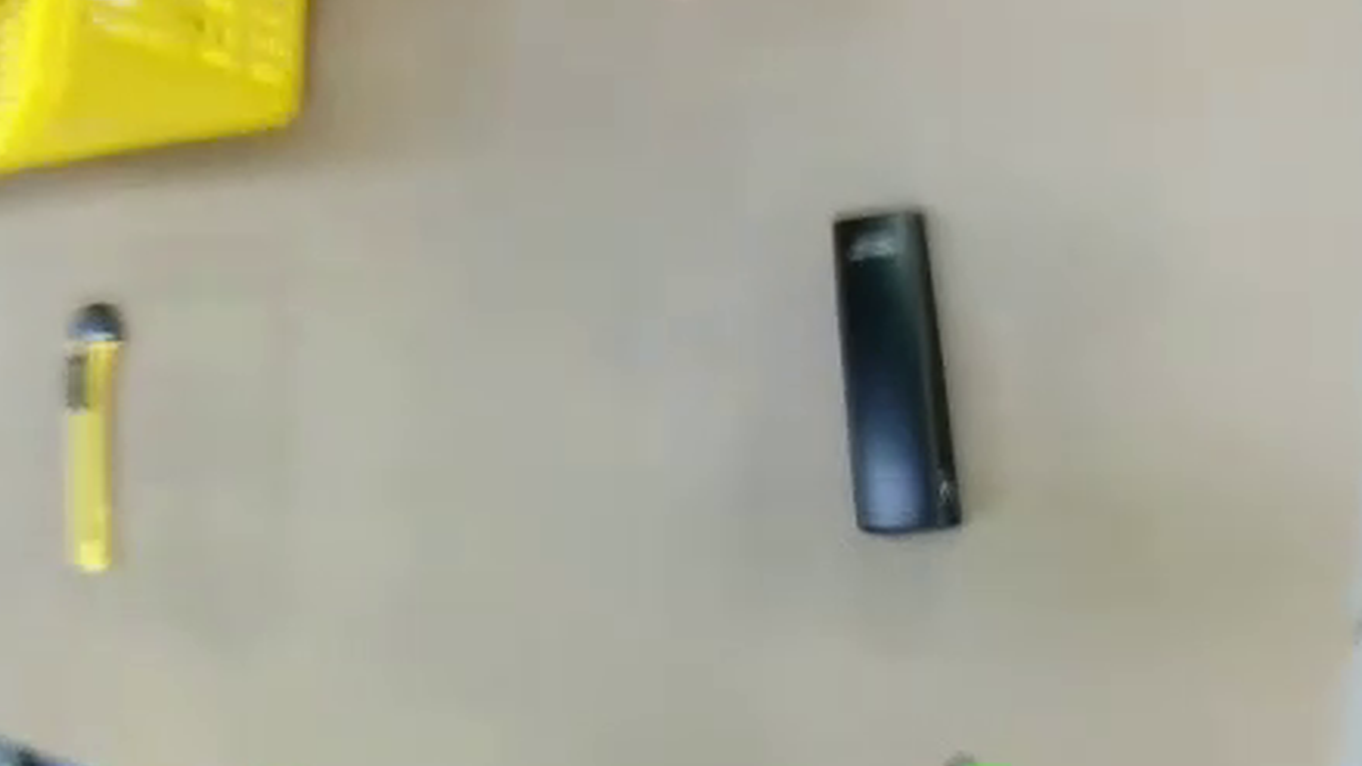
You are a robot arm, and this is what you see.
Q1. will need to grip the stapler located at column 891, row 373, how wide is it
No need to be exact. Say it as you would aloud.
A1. Three centimetres.

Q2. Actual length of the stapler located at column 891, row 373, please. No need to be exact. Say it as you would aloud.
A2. Eleven centimetres.

